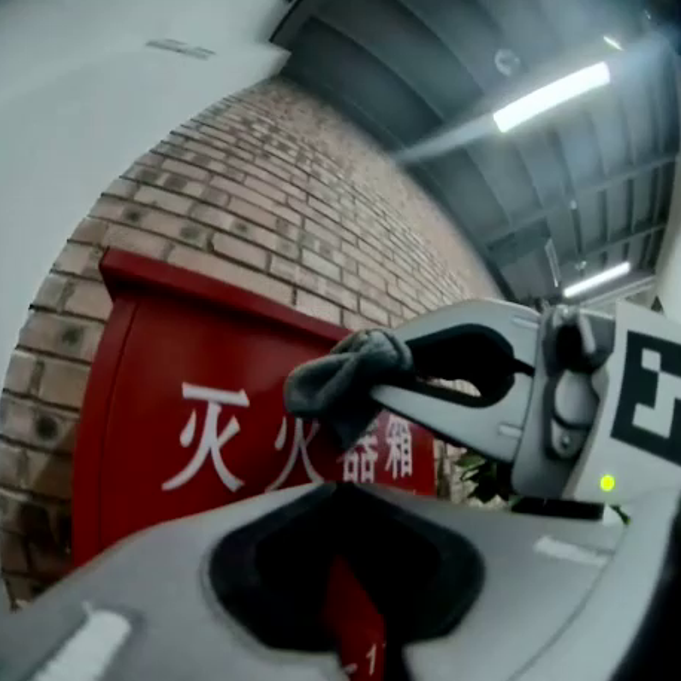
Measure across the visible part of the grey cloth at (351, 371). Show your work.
True size: about 6.1 cm
Opposite edges: (314, 418), (383, 331)
Size in the image = sqrt((383 - 314)^2 + (418 - 331)^2) = 111 px
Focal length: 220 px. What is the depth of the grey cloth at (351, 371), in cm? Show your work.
Depth = focal length * true size / size in the image = 220 * 6.1 / 111 = 12.1 cm
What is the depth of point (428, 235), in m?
1.11
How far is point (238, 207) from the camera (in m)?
0.40
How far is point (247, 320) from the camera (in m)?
0.15
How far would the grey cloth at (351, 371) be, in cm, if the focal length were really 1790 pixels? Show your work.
Depth = focal length * true size / size in the image = 1790 * 6.1 / 111 = 98.4 cm
